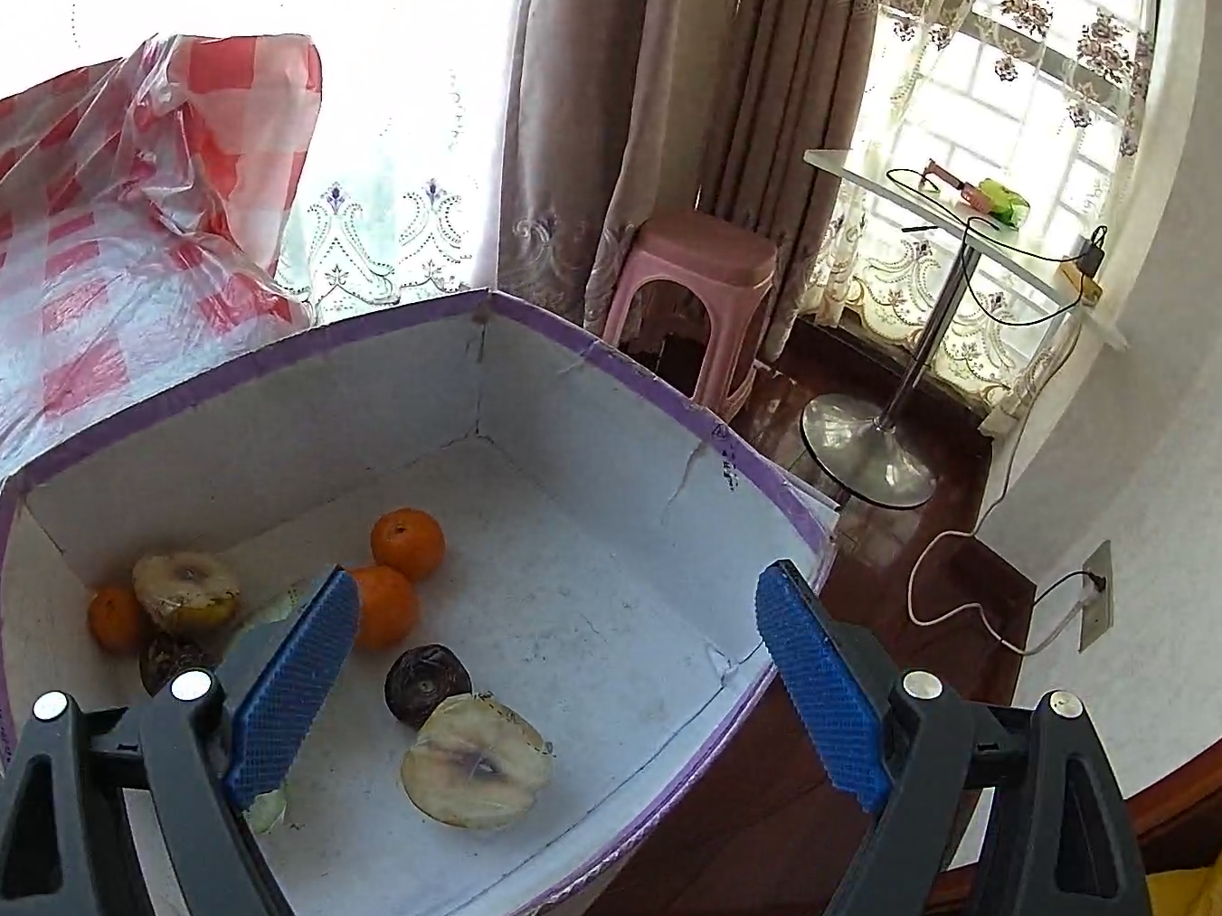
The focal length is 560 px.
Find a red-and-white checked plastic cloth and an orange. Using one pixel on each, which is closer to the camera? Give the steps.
Red-and-white checked plastic cloth: at (176, 168), depth ≈ 33.5 cm
Orange: at (408, 540), depth ≈ 27.7 cm
Compare the depths: 27.7 < 33.5
Answer: orange
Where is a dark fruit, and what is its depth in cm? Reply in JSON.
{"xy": [428, 675], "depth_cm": 22.7}
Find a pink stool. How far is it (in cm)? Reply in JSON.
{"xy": [724, 262], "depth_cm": 98.8}
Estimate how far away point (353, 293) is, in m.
1.10
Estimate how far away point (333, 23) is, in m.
0.68
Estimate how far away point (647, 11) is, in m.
0.74
